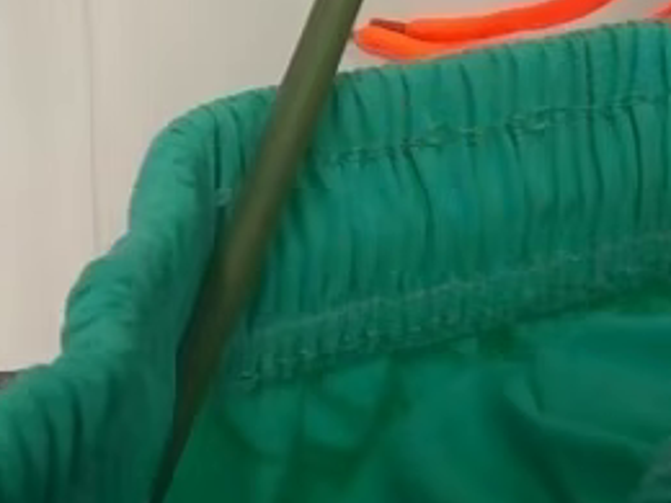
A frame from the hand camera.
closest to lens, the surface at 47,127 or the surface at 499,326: The surface at 499,326.
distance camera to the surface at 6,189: 28.8 cm.
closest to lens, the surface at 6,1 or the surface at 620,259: The surface at 620,259.
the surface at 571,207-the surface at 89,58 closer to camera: The surface at 571,207.
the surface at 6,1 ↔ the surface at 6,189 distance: 6.3 cm.
